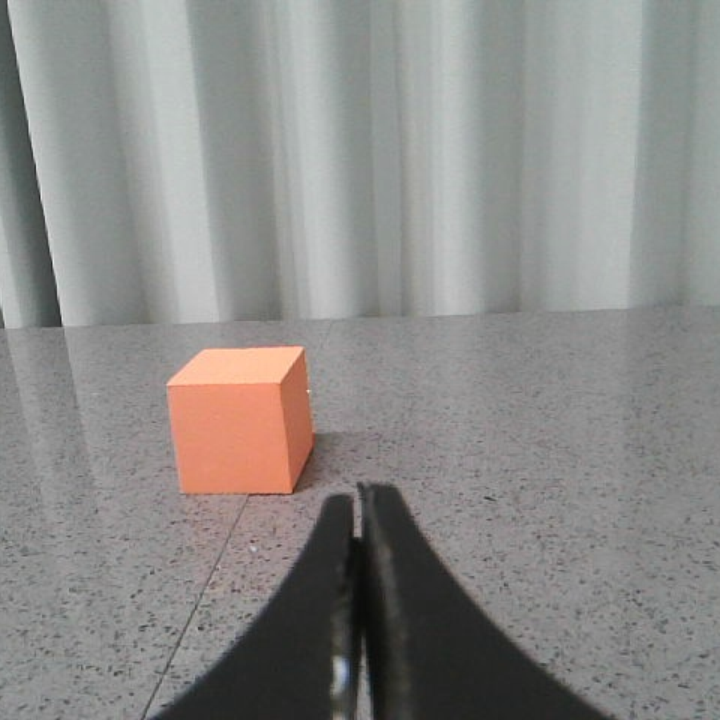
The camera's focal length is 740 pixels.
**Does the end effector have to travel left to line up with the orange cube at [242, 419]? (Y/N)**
Y.

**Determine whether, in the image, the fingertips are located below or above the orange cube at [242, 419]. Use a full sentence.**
In the image, the fingertips are below the orange cube at [242, 419].

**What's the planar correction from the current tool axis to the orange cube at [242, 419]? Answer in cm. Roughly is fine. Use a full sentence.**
To center the orange cube at [242, 419] on the tool axis, the gripper moves 6 cm left and 10 cm down.

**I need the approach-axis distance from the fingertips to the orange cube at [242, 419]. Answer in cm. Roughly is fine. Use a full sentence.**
In the gripper's forward direction, the gap from the tips to the orange cube at [242, 419] measures 24 cm.

